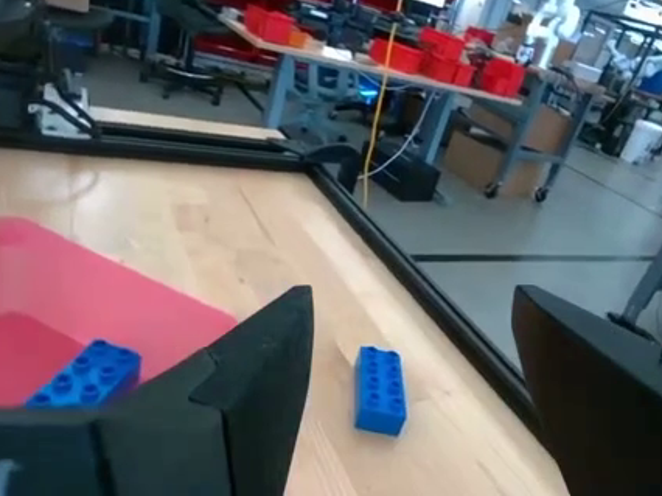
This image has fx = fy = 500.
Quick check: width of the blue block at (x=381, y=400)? 32 mm
